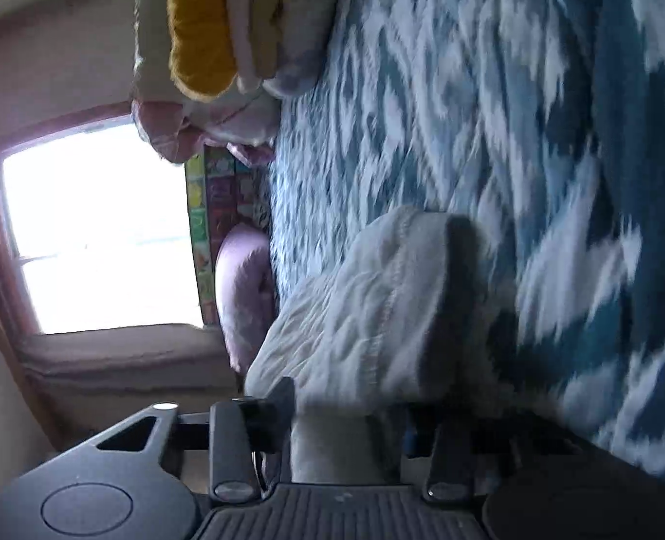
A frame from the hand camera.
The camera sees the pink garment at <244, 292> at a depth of 138 cm.
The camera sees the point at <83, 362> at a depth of 181 cm.
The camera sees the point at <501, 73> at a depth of 8 cm.
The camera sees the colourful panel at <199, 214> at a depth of 175 cm.
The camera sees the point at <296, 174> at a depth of 54 cm.
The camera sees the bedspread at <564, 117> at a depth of 6 cm.
